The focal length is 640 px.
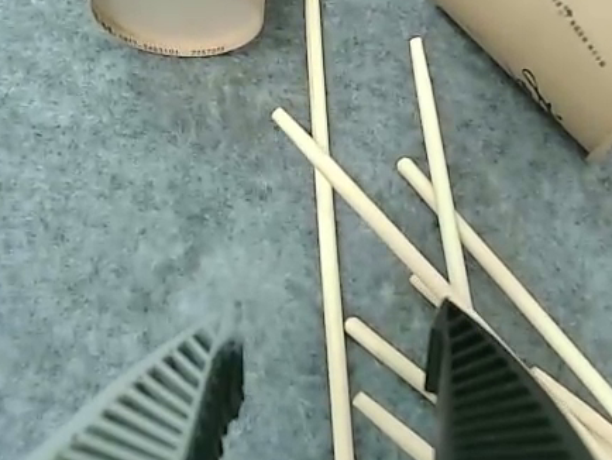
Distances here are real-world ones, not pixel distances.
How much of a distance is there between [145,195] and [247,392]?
0.070 metres

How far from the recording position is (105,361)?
0.613 ft

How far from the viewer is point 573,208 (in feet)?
0.713

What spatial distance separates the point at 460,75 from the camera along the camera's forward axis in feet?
0.753

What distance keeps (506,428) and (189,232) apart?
0.128m

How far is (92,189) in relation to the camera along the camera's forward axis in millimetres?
202

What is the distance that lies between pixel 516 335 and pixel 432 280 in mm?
32

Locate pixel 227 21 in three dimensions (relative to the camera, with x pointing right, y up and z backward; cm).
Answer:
(-2.6, 6.9, -21.0)

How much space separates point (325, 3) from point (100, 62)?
0.083 m

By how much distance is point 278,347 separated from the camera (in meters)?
0.191

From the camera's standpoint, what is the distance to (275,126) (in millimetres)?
216

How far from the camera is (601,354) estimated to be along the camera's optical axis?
20.1cm

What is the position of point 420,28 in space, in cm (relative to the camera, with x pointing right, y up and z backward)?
(4.2, 7.4, -23.4)

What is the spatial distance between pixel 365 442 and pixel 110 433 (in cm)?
10.8

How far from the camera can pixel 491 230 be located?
211 mm

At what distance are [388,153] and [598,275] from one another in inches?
3.17

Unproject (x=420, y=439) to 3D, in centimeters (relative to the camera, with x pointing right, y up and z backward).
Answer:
(3.4, -6.1, -18.6)

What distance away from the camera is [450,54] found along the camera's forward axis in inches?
9.12
